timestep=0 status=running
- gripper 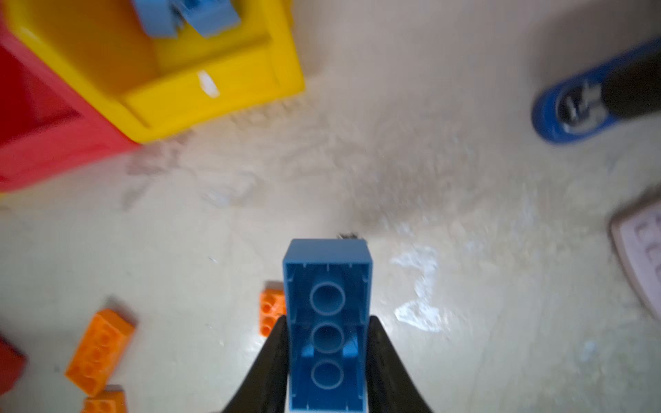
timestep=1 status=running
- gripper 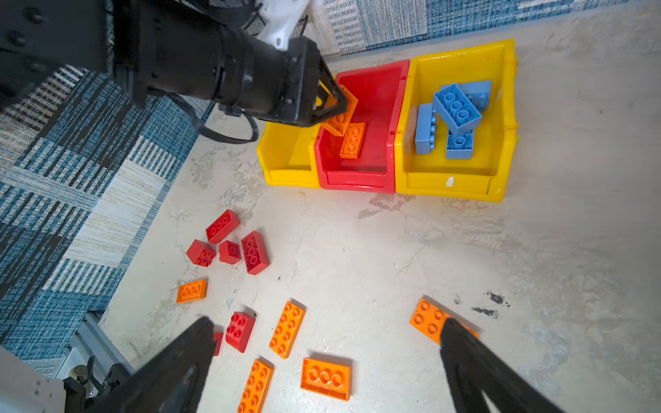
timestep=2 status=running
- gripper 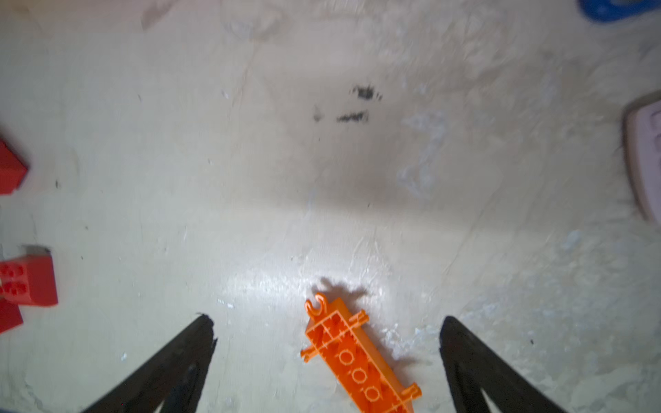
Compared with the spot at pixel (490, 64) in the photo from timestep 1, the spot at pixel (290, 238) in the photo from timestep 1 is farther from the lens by 10.4 cm.
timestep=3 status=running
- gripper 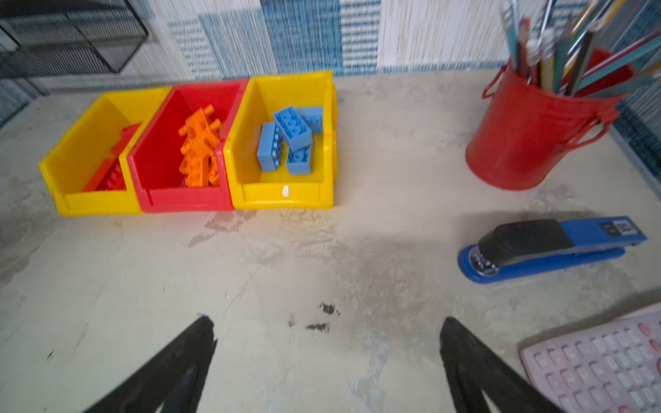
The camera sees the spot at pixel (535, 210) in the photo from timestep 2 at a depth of 16.4 cm.
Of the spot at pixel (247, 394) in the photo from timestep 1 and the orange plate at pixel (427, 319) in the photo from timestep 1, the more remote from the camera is the spot at pixel (247, 394) in the photo from timestep 1.
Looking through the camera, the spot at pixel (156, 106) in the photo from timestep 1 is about 64.8 cm away.
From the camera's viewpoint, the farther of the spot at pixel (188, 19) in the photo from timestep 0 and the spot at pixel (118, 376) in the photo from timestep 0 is the spot at pixel (118, 376) in the photo from timestep 0.
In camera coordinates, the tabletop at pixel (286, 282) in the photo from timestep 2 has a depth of 19.6 cm.
